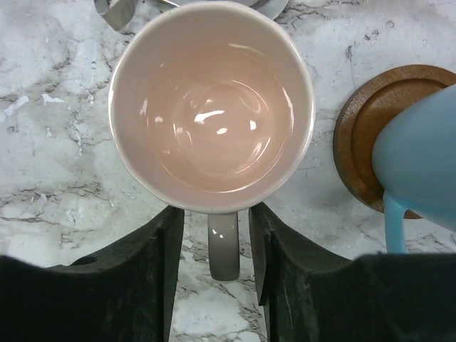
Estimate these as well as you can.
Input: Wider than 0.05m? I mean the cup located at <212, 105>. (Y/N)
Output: Y.
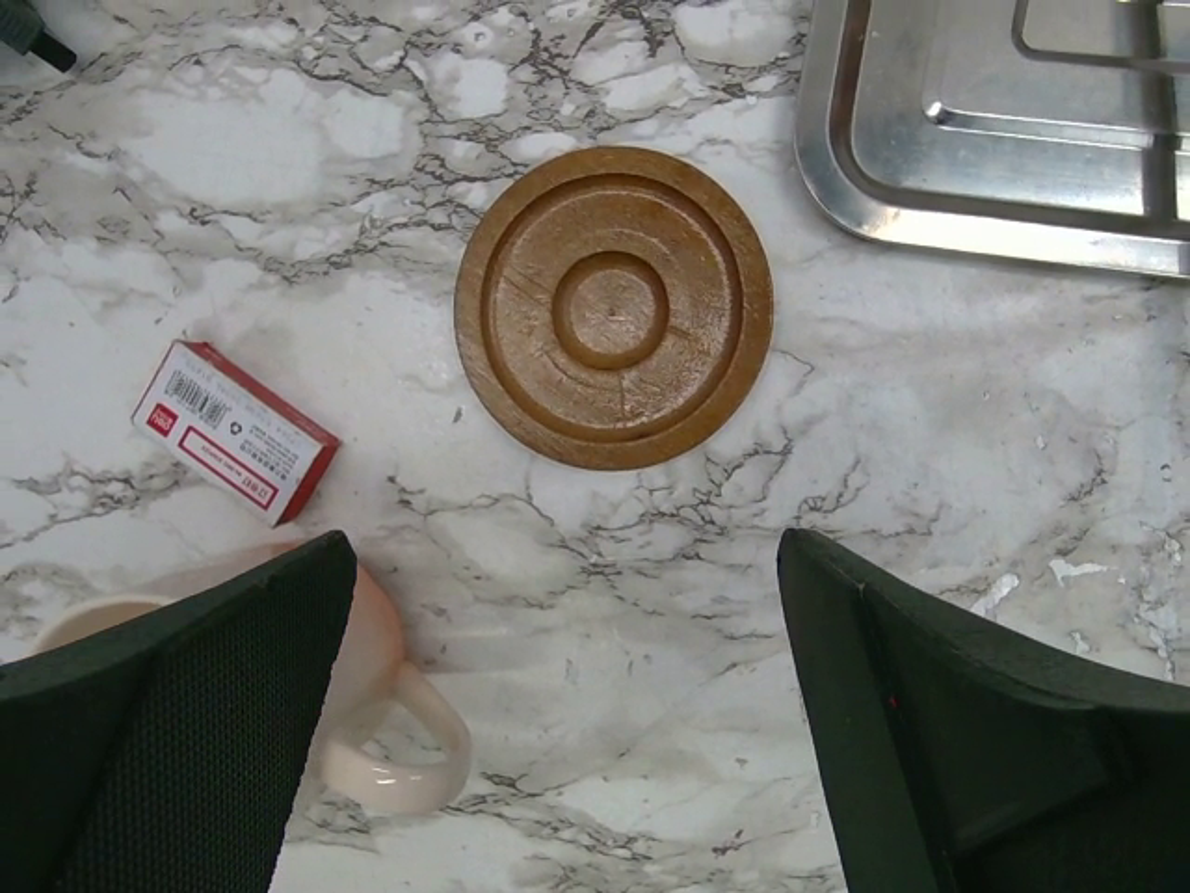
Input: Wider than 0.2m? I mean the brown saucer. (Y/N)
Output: N.
